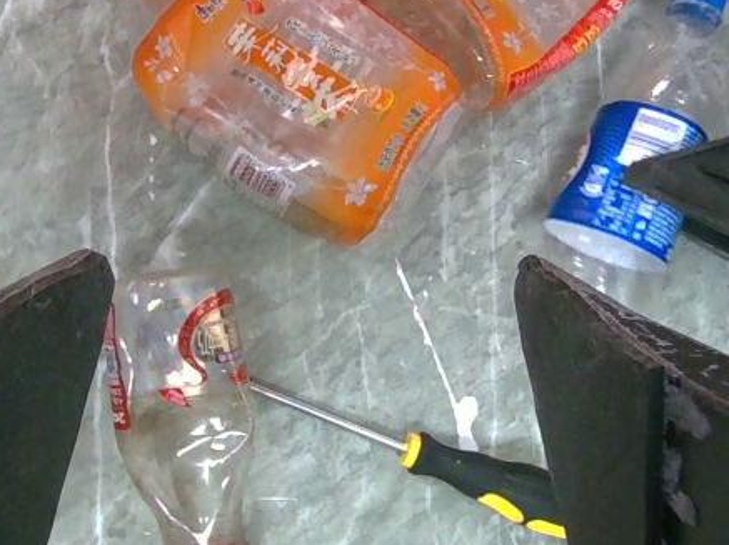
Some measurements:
If the gripper slid straight sideways into the blue-capped bottle near [668, 82], which side of the blue-capped bottle near [668, 82], as the camera sees it, would not take the hit, right or left?
(A) right
(B) left
Answer: (A)
In standard image coordinates, is the x value of the blue-capped bottle near [668, 82] greater than half the image width?
(A) yes
(B) no
Answer: (A)
